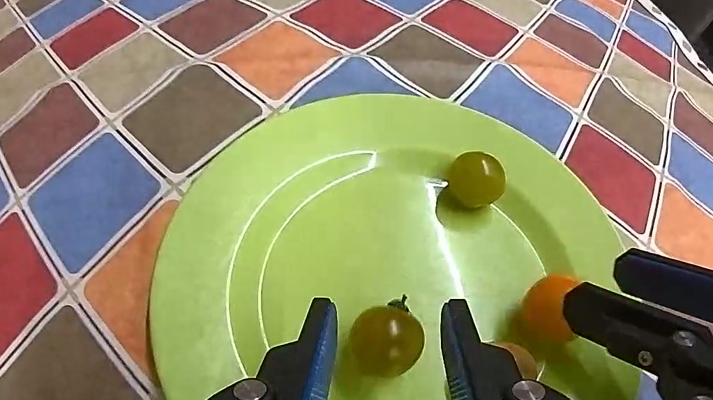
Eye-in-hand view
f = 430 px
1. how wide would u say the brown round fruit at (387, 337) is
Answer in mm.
Around 26 mm.
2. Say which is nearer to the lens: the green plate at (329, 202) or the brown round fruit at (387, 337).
The brown round fruit.
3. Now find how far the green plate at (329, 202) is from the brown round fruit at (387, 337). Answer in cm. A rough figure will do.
Around 8 cm.
